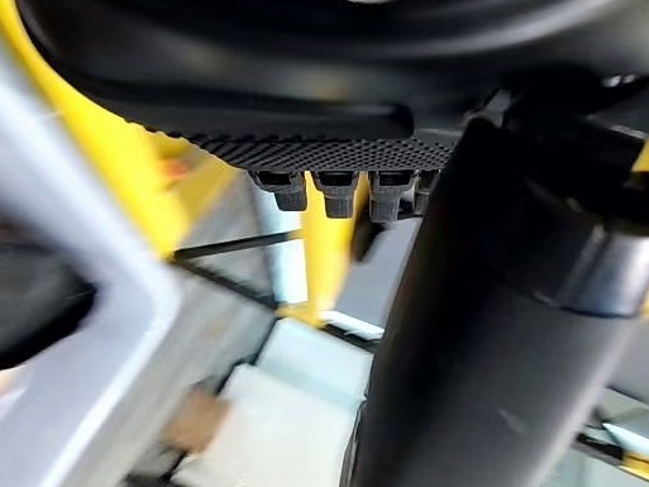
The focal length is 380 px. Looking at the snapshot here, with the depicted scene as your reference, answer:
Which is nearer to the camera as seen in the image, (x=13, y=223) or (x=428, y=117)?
(x=428, y=117)

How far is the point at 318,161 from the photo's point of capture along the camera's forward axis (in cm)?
9.1

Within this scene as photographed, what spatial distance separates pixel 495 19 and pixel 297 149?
0.165ft

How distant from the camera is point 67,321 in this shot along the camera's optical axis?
1.256 feet

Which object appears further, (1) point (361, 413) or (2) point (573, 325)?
(1) point (361, 413)

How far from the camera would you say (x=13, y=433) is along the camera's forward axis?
0.39m

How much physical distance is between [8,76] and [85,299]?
0.24m

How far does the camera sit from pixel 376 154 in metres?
0.08

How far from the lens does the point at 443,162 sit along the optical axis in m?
0.09

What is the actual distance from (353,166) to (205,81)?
4.3 centimetres

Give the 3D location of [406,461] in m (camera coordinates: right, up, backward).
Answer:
(0.014, -0.037, -0.064)

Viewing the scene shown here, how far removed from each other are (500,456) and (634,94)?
0.06 metres

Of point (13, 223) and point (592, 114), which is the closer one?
point (592, 114)

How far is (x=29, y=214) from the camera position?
0.33 m

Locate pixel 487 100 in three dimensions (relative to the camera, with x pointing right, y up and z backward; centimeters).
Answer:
(2.2, 2.0, -5.1)

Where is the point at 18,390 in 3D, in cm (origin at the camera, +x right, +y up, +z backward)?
(-29.0, -14.0, -39.8)

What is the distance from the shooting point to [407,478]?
0.07m

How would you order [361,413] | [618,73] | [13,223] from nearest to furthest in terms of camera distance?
[618,73] → [361,413] → [13,223]

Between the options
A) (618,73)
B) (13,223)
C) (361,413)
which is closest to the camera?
(618,73)

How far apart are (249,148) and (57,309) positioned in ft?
1.22

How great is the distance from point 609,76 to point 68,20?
6.8cm

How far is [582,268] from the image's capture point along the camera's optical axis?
0.143ft

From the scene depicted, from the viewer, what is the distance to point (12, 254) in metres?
0.30
